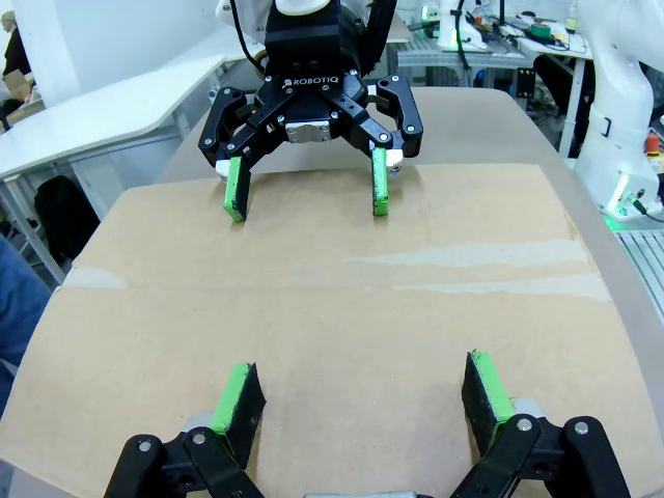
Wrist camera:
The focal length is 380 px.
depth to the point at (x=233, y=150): 23.6 cm
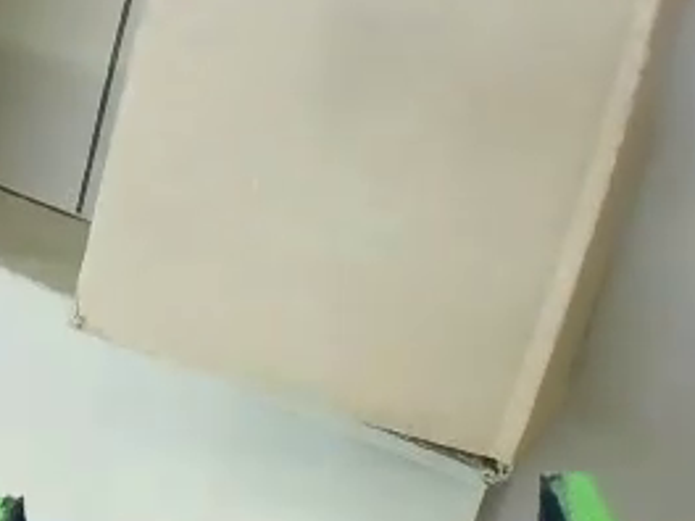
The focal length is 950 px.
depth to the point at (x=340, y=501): 27.3 cm
